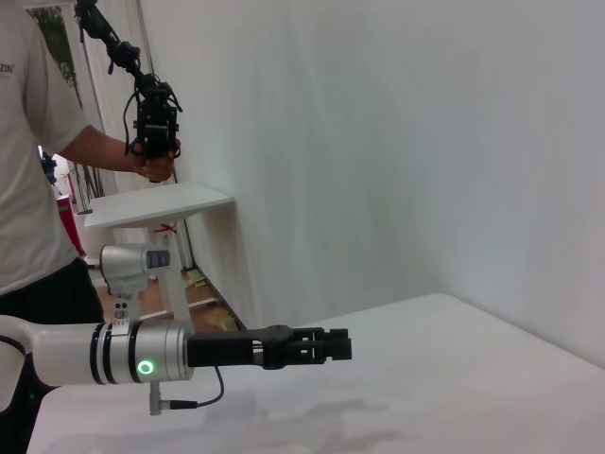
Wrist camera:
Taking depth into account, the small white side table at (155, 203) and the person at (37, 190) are 105.6 centimeters apart.
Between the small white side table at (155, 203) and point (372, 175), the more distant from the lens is the small white side table at (155, 203).
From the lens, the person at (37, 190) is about 107.0 centimeters away.
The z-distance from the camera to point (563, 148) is 62.6 centimeters.
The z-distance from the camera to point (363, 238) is 112.0 centimeters.
